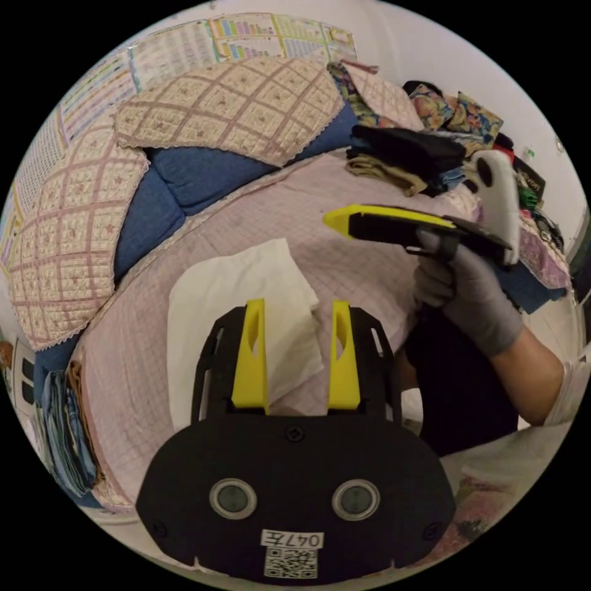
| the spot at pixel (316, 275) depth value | 0.308 metres |
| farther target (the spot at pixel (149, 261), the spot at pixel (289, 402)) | The spot at pixel (149, 261) |
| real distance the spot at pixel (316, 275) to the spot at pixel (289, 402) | 0.212 metres |
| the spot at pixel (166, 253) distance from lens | 0.438 metres |
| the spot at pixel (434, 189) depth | 0.393 metres |
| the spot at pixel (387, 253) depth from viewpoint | 0.314 metres |
